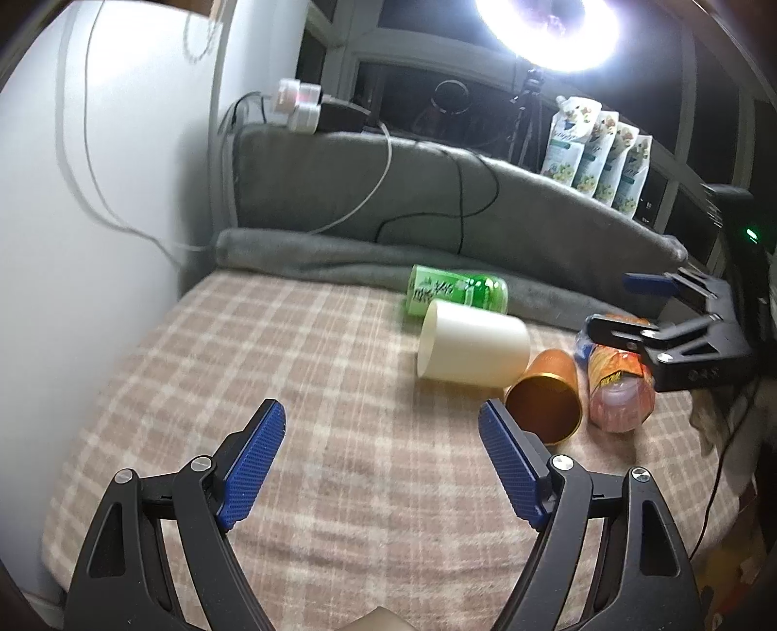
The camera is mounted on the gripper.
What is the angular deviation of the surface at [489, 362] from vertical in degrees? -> 17 deg
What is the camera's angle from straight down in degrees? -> 56 deg
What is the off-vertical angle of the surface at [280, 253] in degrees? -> 20 deg
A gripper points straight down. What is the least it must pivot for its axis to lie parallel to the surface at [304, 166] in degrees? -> 1 deg
